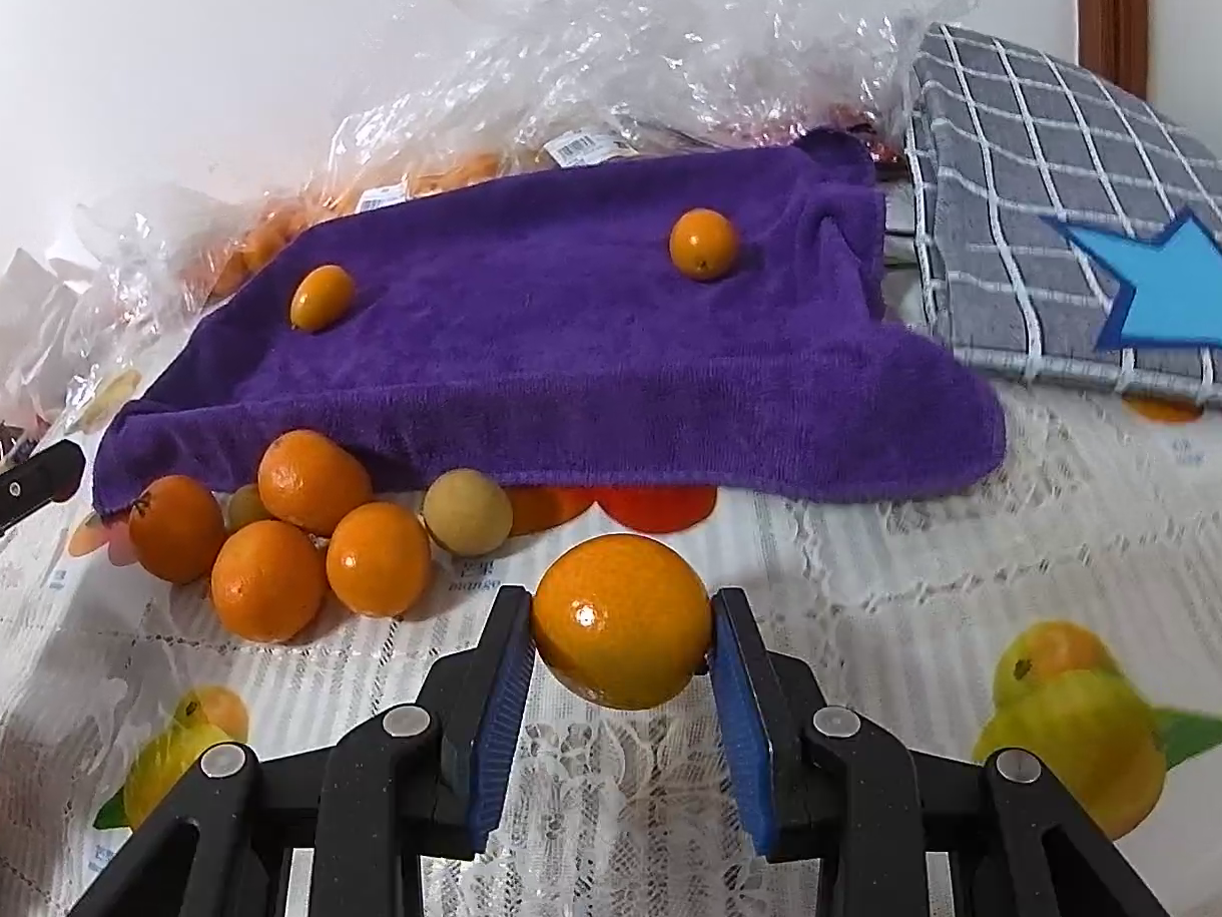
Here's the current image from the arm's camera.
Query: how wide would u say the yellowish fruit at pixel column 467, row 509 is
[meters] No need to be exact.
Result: roughly 0.03 m
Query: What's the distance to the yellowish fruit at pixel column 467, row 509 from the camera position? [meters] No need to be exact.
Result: roughly 0.17 m
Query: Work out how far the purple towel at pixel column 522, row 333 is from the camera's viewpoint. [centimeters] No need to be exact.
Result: roughly 27 cm
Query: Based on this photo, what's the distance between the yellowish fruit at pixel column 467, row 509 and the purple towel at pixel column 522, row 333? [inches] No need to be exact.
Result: roughly 5 in
